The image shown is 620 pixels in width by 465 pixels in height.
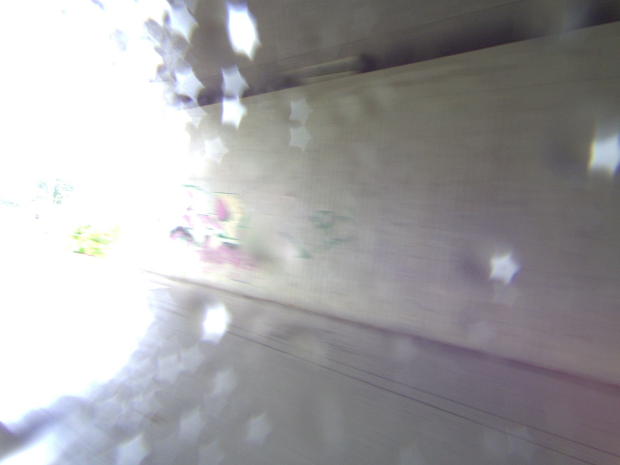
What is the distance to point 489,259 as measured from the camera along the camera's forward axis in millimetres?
5308

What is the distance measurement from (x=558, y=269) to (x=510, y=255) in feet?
1.94

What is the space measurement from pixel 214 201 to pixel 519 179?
19.3ft

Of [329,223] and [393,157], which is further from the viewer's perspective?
[329,223]

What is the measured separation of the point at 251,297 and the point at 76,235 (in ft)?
29.2

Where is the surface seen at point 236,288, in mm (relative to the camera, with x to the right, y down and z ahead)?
(-1504, 1100, 7828)

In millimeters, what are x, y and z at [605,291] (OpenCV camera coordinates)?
(3629, 696, 4561)

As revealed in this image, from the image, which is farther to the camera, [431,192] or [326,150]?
[326,150]

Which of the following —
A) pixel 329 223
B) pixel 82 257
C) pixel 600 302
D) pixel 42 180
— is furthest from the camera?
pixel 42 180

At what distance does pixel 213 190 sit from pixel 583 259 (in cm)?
676

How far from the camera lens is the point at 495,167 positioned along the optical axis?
17.5 feet

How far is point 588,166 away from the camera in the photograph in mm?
4739

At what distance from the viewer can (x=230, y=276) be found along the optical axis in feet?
26.1

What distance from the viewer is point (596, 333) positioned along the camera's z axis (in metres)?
4.58

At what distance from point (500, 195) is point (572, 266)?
1.25 m

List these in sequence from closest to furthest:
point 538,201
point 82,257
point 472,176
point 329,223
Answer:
point 538,201
point 472,176
point 329,223
point 82,257

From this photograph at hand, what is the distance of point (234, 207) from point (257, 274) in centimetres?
145

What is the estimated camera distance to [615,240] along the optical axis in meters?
4.54

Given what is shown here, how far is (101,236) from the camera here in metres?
12.5

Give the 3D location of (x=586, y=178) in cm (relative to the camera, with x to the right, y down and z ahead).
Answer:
(351, -66, 475)

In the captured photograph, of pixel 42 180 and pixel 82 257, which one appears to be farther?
pixel 42 180

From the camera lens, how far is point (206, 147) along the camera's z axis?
8610 mm

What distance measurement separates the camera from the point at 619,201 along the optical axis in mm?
4540
